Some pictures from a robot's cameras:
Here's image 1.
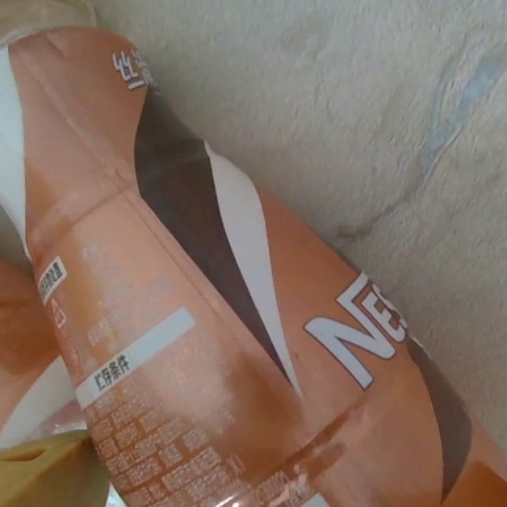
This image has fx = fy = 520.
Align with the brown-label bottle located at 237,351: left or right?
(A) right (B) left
B
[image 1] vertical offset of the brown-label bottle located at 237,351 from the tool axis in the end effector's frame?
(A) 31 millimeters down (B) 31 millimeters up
B
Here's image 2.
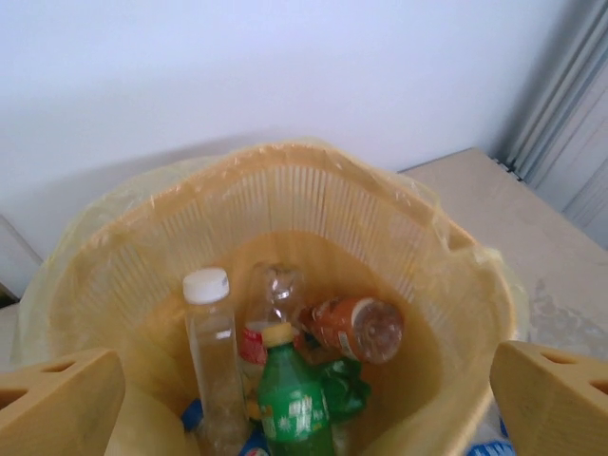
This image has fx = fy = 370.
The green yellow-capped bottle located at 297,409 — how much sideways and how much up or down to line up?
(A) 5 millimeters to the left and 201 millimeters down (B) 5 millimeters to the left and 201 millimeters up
A
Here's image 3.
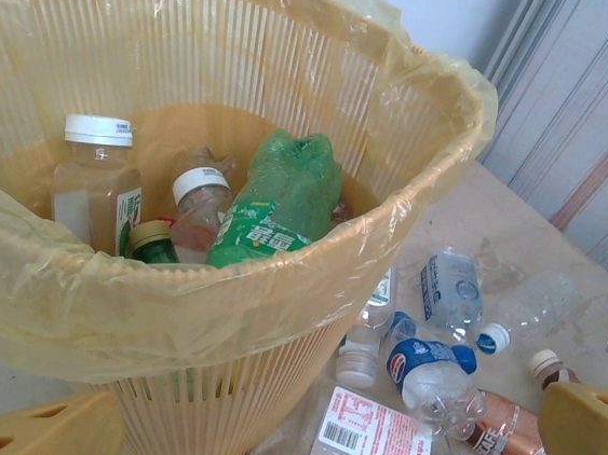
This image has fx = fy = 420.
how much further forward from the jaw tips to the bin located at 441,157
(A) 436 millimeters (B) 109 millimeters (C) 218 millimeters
B
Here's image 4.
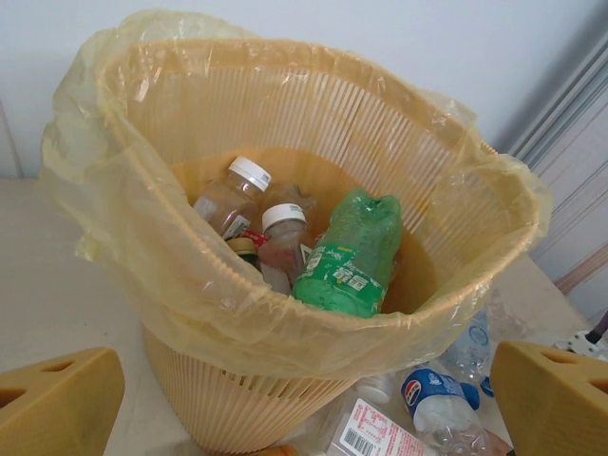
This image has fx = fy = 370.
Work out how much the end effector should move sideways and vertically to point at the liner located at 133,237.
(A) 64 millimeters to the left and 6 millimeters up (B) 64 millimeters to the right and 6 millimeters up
A
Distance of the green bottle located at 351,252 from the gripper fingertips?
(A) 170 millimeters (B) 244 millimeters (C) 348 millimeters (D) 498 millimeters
A
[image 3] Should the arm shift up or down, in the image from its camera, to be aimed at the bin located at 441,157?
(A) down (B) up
B
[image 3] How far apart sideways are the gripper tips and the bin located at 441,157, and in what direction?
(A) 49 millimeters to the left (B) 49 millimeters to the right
B
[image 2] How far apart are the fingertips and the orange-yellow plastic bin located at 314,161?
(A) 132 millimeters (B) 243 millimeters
B
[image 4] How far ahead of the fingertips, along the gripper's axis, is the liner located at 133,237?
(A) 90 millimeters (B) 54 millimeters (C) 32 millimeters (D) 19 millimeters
B
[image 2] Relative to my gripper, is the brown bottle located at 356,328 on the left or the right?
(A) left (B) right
B
